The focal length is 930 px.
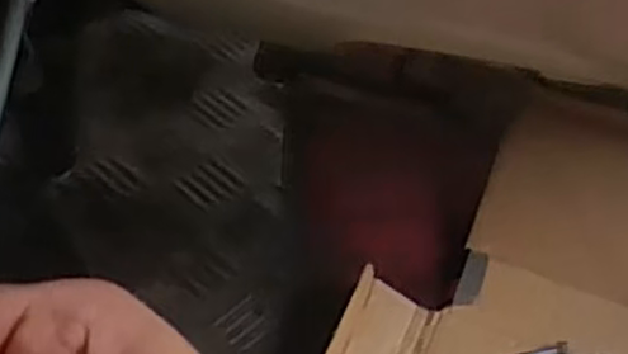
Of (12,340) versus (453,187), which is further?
(453,187)

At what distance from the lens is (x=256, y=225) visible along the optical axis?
0.583m

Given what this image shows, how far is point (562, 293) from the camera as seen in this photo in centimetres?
54.5

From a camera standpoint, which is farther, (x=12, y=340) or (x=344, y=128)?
(x=344, y=128)

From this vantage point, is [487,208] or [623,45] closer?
[623,45]

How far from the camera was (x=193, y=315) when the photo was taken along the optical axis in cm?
60.4

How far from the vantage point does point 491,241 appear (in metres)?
0.565

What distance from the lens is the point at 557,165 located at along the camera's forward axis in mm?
563

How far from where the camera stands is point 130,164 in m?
0.621

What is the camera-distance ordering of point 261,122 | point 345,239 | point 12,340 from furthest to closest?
point 261,122 → point 345,239 → point 12,340

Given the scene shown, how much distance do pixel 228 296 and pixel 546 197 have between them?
0.205 metres

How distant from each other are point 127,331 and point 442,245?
356 millimetres

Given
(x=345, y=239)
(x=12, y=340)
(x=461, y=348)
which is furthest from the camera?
(x=345, y=239)

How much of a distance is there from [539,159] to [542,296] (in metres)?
0.084

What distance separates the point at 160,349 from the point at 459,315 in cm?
33.2

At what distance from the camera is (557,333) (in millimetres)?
536

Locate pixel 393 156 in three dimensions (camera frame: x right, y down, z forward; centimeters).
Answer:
(5.2, -1.3, 59.6)

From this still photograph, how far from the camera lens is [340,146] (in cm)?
60.7

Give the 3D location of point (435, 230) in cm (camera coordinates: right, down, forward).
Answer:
(7.6, 3.3, 57.5)

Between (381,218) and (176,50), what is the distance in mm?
286

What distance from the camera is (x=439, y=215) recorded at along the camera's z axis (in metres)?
0.577

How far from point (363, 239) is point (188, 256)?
11.4cm

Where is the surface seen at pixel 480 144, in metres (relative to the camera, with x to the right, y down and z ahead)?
(0.104, -0.021, 0.574)
